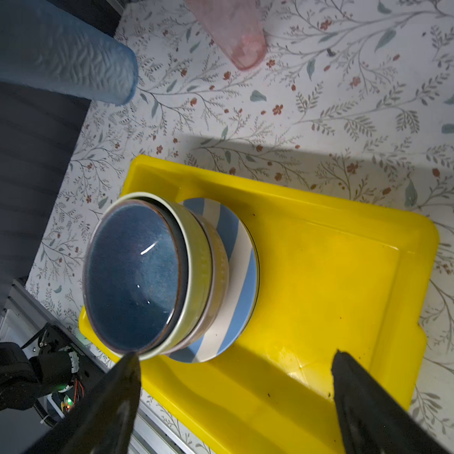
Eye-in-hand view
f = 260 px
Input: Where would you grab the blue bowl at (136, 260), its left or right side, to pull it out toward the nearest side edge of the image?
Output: left
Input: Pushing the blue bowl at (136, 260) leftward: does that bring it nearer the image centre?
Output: no
